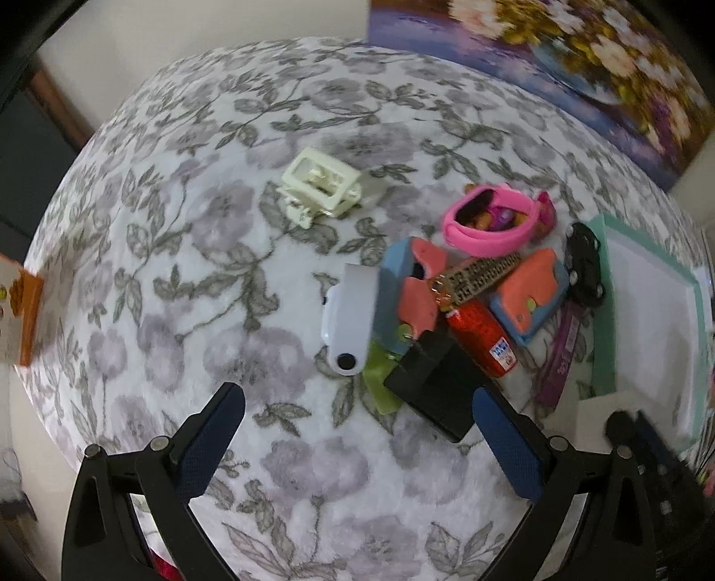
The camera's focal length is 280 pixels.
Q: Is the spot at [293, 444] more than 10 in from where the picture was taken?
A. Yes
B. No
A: B
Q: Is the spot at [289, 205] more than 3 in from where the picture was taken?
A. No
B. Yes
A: B
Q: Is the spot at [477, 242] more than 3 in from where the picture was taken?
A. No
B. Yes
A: B
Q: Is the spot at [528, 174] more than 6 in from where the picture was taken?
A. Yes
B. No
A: A
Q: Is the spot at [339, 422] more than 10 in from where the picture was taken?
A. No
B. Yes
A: A
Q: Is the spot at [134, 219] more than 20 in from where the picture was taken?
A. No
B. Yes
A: A
